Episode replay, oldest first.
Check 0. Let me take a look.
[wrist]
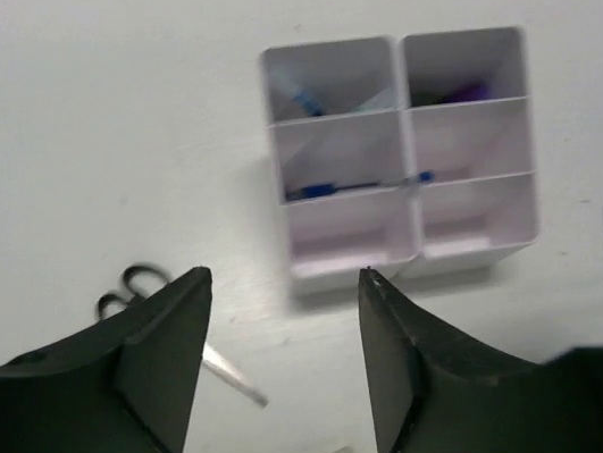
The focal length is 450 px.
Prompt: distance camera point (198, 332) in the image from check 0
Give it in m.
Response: 0.130 m

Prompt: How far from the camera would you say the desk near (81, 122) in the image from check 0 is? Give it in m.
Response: 0.425 m

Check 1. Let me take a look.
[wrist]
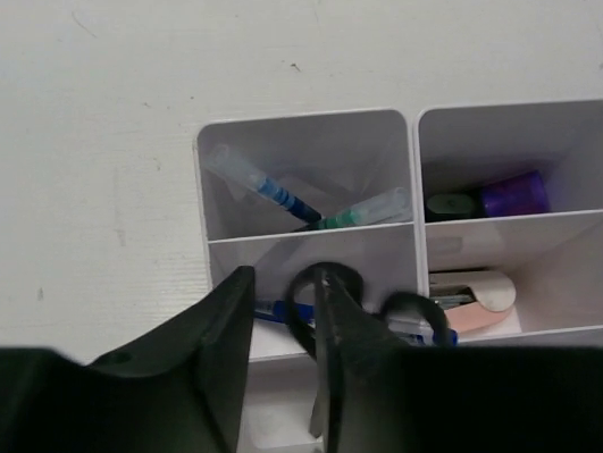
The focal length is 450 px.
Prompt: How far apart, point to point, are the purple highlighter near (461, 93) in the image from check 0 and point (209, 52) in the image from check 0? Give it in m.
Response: 0.256 m

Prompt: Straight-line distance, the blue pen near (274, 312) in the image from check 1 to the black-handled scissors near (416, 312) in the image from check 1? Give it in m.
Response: 0.103 m

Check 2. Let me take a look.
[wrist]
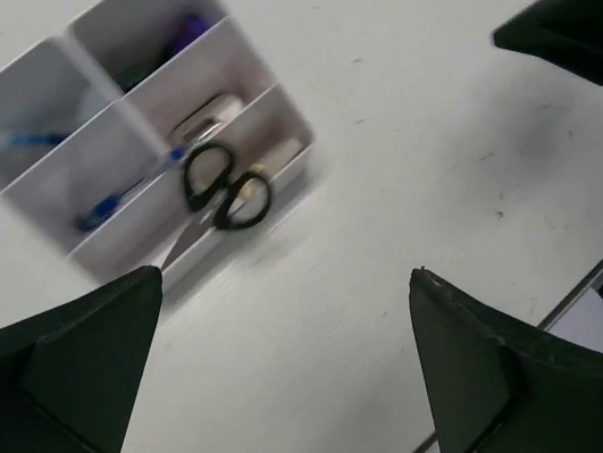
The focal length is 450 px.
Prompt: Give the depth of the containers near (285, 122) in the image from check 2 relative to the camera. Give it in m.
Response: 0.366 m

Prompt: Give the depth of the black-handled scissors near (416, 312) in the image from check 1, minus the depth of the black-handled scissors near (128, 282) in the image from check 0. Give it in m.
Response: -0.171 m

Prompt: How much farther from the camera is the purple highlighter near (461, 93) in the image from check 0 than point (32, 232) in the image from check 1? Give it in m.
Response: 0.063 m

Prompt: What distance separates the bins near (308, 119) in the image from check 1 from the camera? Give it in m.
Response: 0.197 m

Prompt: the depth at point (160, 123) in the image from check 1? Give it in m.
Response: 0.351 m

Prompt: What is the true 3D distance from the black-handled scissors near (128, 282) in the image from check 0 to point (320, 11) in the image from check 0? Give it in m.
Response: 0.349 m

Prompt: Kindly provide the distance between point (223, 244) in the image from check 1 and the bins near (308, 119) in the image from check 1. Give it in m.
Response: 0.067 m

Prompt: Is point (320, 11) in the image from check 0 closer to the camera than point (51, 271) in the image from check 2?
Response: no

